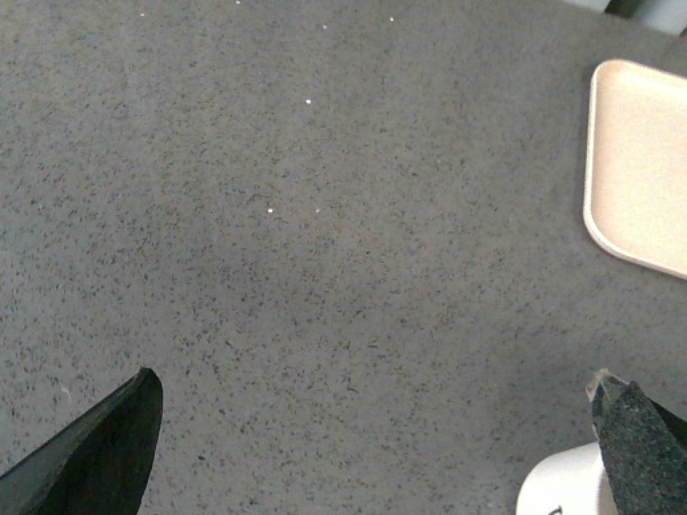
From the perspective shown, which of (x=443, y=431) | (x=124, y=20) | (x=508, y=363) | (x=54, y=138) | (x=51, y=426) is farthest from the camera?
(x=124, y=20)

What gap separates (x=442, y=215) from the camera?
390 mm

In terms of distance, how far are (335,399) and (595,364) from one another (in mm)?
177

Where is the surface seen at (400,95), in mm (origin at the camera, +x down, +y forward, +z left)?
(-132, 442, -47)

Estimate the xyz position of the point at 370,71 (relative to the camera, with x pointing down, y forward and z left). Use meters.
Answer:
(-0.155, 0.450, -0.022)

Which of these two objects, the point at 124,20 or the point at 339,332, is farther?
the point at 124,20

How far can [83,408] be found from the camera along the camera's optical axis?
285 millimetres

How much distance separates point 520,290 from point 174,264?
233 millimetres

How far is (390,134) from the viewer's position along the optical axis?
1.377 ft

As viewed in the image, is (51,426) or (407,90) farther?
(407,90)

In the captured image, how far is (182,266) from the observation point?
33.7cm

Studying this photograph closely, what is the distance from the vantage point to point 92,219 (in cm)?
34.3

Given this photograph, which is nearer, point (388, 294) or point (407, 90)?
point (388, 294)

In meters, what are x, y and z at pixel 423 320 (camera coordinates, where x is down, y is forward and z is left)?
(0.041, 0.347, -0.052)

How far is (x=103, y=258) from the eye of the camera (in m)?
0.33

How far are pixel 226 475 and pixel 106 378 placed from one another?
0.09 meters

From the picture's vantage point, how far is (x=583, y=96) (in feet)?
1.57

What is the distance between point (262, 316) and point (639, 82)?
415 millimetres

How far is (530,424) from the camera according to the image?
0.33 m

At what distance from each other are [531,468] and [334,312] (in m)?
0.15

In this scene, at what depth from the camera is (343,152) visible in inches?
15.87

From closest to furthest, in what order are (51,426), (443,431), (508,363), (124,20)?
1. (51,426)
2. (443,431)
3. (508,363)
4. (124,20)

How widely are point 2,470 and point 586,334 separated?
360mm
